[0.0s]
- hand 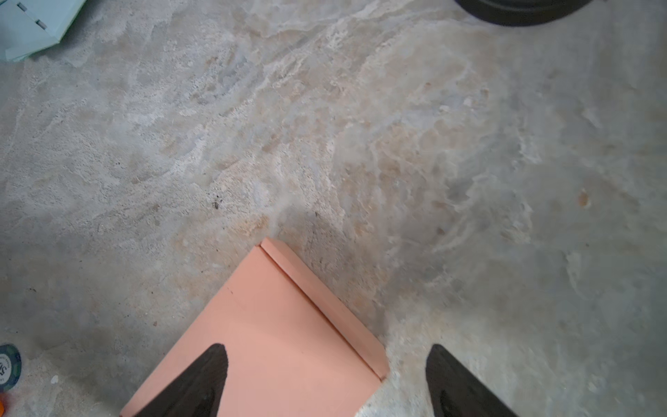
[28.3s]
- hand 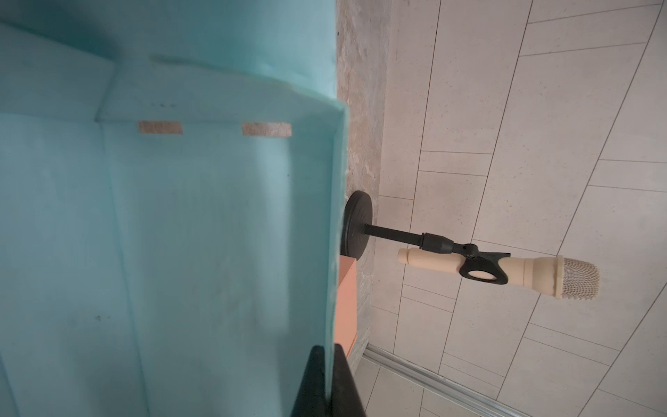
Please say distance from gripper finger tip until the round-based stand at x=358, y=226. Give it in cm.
29.4 cm

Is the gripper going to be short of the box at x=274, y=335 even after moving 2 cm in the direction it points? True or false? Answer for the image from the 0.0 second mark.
true

